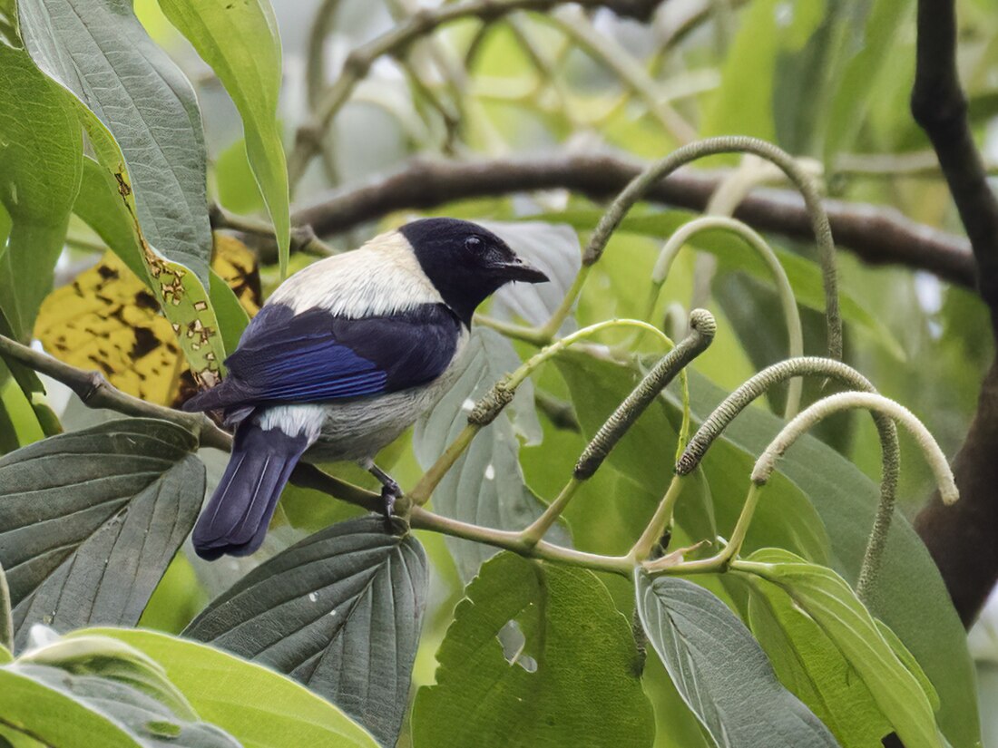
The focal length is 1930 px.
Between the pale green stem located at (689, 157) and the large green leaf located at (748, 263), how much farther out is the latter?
Approximately 11.6 cm.

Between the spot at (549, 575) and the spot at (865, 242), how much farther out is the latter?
Approximately 32.8 cm.

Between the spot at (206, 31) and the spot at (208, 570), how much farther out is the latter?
Approximately 7.9 cm.

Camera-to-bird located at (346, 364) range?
I'd estimate 59.4 cm.

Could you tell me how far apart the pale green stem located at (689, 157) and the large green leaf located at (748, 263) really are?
Roughly 12.2 cm.

